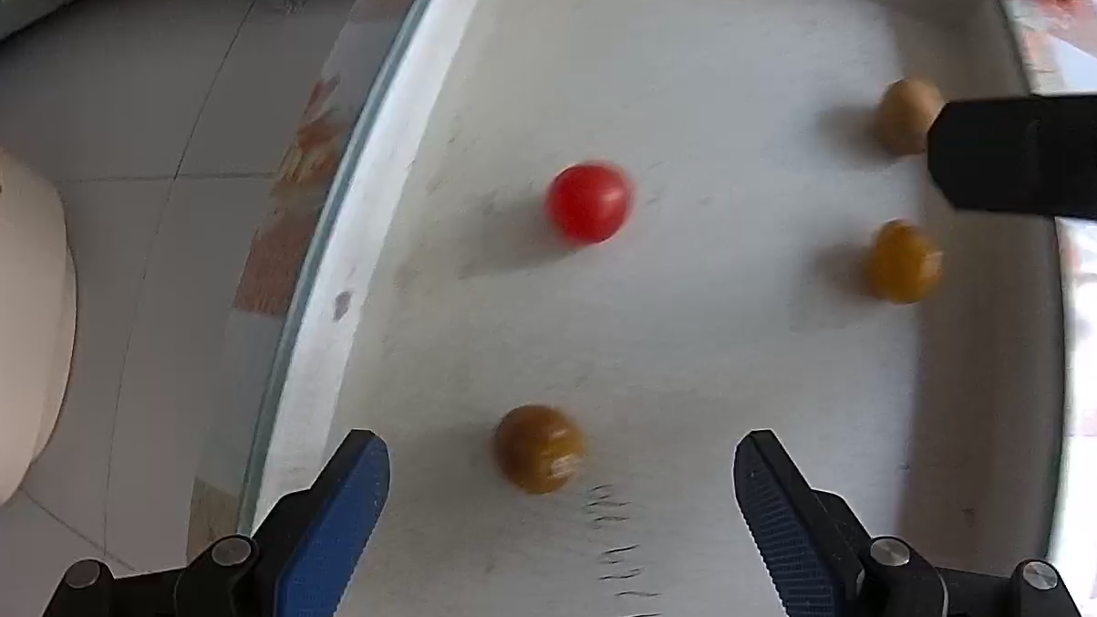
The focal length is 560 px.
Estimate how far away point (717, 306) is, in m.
0.151
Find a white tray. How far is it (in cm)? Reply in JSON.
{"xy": [709, 46], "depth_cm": 17.9}
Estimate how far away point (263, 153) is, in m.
0.873
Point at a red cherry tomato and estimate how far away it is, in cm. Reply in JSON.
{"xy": [588, 203], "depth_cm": 14.4}
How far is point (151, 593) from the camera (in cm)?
6.1
